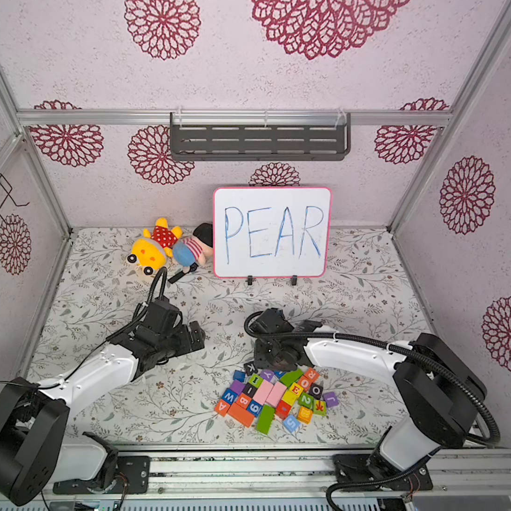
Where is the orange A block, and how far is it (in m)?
(221, 407), 0.836 m
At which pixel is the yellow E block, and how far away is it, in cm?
(291, 396), 84.6 cm
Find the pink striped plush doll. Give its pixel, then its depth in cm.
(197, 248), 108.8 cm
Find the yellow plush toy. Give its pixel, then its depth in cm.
(150, 252), 107.6 cm
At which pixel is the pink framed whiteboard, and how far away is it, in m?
(258, 231), 1.034 m
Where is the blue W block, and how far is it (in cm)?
(229, 396), 85.6 cm
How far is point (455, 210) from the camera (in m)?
0.983
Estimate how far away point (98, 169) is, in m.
1.087
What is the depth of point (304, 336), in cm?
64.5
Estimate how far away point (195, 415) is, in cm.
84.4
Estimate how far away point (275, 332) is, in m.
0.709
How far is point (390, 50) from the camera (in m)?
0.841
